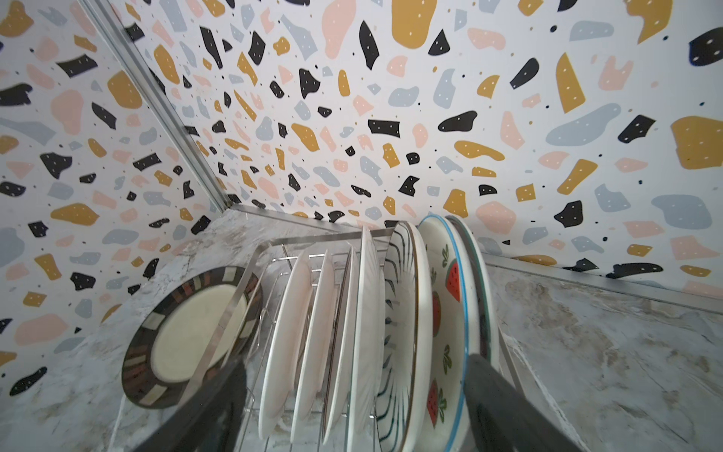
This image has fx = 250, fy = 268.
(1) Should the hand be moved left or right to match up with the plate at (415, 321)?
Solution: Right
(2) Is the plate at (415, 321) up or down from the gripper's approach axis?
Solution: Down
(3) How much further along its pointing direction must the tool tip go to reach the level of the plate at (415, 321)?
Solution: About 0.062 meters
